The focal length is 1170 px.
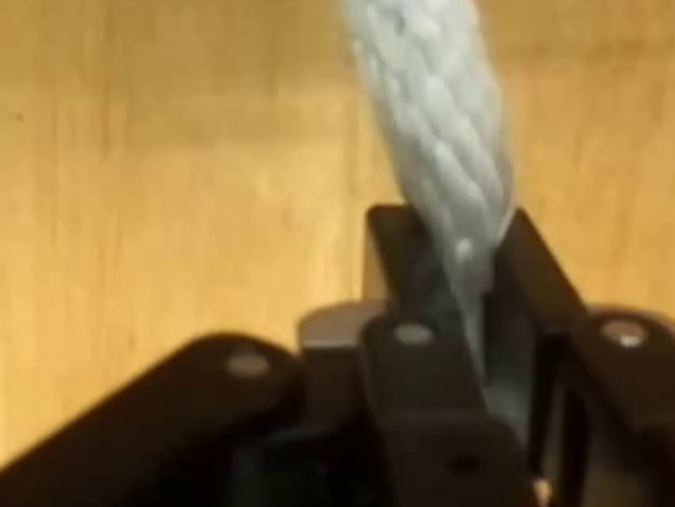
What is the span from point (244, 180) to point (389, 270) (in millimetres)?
117

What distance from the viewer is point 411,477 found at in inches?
3.85

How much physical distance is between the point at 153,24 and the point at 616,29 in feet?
0.331

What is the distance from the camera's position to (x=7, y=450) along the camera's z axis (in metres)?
0.296

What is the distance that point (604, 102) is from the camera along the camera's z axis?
10.55 inches

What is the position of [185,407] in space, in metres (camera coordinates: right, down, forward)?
(-0.015, 0.015, 0.113)

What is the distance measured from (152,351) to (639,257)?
122 mm

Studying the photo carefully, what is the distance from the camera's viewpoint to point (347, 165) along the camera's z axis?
266 mm

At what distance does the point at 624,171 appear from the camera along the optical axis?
279 mm

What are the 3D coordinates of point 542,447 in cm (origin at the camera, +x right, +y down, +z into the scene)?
(2.3, 2.2, 14.0)

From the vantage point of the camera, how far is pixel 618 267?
0.964ft

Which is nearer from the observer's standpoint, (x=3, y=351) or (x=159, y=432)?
(x=159, y=432)

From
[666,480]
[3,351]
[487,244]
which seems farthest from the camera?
[3,351]

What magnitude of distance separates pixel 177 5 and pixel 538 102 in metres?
0.085

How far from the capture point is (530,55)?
10.16 inches

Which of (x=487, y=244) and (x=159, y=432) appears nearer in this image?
(x=159, y=432)

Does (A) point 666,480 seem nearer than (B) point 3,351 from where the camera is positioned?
Yes

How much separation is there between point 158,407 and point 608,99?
0.181 m

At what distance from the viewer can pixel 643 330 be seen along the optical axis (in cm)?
13.3

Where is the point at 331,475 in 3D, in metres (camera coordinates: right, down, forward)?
(-0.001, 0.023, 0.125)

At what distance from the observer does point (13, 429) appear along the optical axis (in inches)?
11.52

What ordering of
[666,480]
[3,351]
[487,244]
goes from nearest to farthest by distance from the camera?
[666,480] < [487,244] < [3,351]

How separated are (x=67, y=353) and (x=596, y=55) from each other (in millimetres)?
142
